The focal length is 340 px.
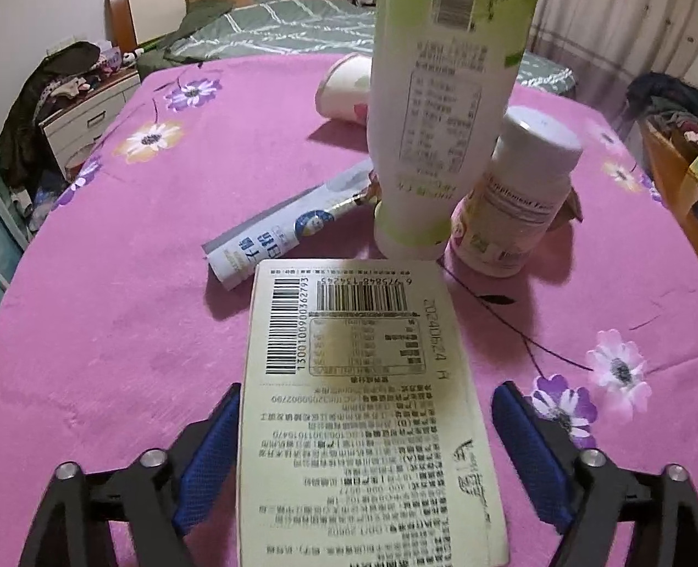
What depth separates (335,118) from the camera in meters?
0.254

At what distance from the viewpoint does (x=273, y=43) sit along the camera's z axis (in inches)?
43.86

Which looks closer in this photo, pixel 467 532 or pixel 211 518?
pixel 467 532

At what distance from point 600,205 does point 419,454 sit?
27.4 cm

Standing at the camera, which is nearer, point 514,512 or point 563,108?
point 514,512

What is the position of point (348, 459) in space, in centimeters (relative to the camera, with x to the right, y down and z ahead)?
(-0.1, 5.0, 8.7)

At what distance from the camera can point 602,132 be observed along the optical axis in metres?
0.326

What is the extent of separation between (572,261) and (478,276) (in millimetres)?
77

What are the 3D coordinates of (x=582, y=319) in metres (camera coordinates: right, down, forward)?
(0.132, 0.019, 0.158)

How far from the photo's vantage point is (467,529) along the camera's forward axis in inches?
2.88

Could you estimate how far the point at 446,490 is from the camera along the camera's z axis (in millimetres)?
81

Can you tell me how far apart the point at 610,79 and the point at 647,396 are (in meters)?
2.954

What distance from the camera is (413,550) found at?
70 millimetres

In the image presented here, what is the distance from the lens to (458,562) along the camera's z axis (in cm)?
6.7

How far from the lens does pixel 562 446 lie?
0.070 metres

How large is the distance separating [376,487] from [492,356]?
0.089 meters

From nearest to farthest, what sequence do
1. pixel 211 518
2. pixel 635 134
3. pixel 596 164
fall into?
1. pixel 211 518
2. pixel 596 164
3. pixel 635 134

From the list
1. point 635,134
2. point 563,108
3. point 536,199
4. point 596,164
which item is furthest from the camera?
point 635,134

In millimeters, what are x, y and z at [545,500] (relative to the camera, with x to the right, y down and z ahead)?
(50, 55, 62)

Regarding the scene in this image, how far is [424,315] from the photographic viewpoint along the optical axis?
11.8 cm

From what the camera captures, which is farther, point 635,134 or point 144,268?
point 635,134

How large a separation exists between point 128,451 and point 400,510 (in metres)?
0.111

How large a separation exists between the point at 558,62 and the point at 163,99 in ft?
9.722
